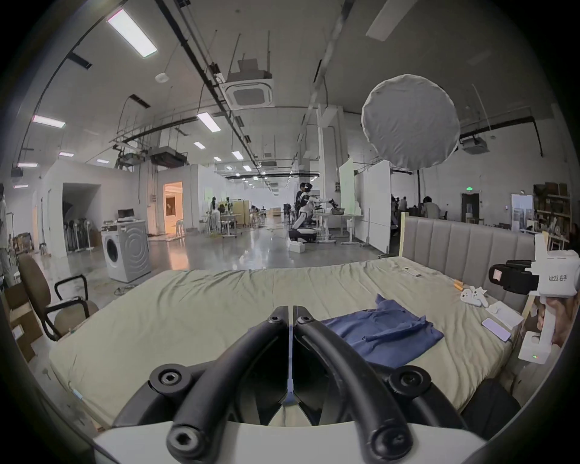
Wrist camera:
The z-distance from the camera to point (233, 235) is 556 cm.
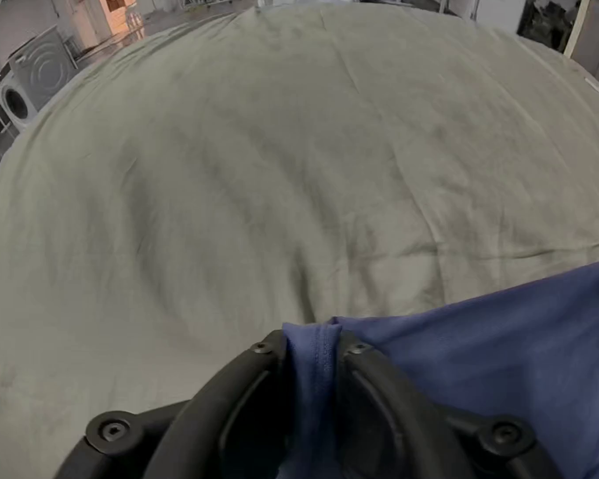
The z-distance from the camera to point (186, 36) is 34 cm.
